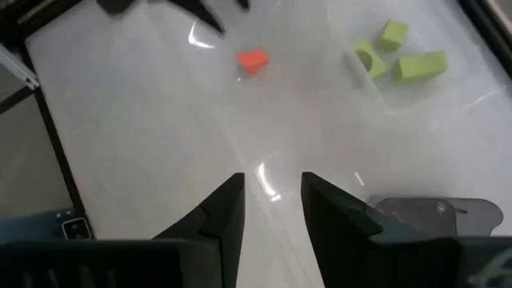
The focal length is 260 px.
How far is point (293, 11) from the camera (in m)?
0.438
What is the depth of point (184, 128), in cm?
46.2
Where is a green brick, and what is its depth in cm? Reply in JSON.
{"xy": [426, 65], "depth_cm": 36.1}
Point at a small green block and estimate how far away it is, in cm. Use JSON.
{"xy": [392, 40], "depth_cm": 37.3}
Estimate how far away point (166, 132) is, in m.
0.468
